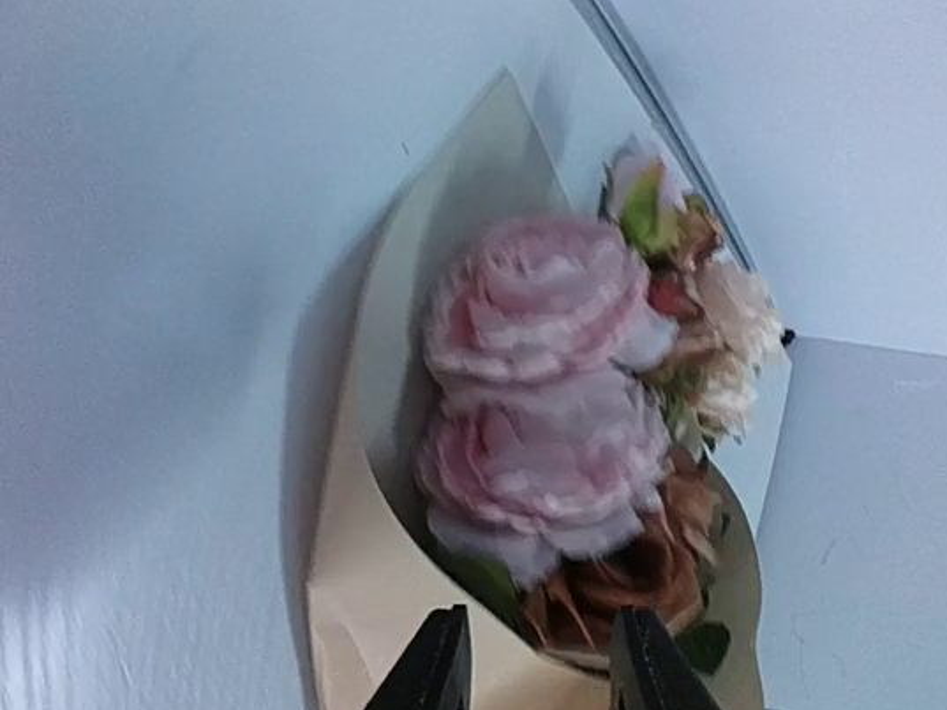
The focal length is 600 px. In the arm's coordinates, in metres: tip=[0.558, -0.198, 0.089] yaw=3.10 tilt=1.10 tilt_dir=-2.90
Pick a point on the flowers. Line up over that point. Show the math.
Flowers: at (538, 397)
Going straight down, the gripper lands at: (276, 516)
Gap right in the picture ≈ 0.058 m
Gap up in the picture ≈ 0.020 m
Picture right, in the arm's axes = (cos(yaw), sin(yaw)) = (cos(3.10), sin(3.10)) = (-0.999, 0.042)
Picture up, in the arm's axes = (-sin(yaw), cos(yaw)) = (-0.042, -0.999)
Move = gap right × picture right + gap up × picture up = 0.058 × (-0.999, 0.042) + 0.020 × (-0.042, -0.999) = (-0.059, -0.018) m
Target = tip + move = (0.558, -0.198) + (-0.059, -0.018) = (0.499, -0.216) m
Length of the move = √((-0.059)² + (-0.018)²) = 0.062 m
Lined up before moving (within 0.02 m)? 0.062 ≥ 0.02, so no
